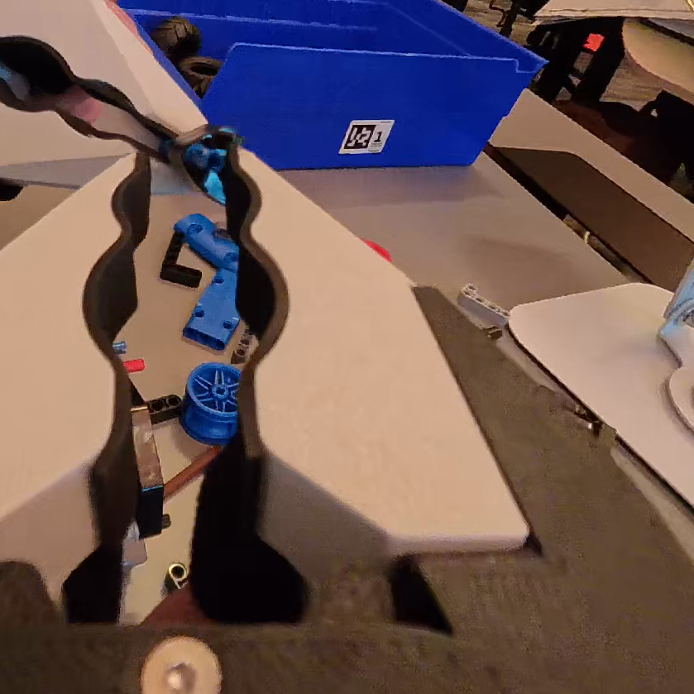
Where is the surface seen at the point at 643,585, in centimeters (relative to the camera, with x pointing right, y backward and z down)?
(2.5, -7.3, 2.0)

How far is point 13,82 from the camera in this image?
19.5 cm

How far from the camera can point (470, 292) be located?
0.44 meters

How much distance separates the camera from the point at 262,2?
1.906ft

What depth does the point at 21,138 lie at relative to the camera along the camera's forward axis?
17.0 centimetres

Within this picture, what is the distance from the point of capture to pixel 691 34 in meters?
0.36

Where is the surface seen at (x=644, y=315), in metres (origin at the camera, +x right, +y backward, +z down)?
(0.183, -0.494, -0.030)

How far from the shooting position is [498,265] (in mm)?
493

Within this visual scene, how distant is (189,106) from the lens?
17.3cm

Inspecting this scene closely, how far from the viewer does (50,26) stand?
0.547ft

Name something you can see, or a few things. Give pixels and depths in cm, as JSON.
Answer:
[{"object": "tabletop", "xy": [469, 226], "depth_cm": 52.4}]
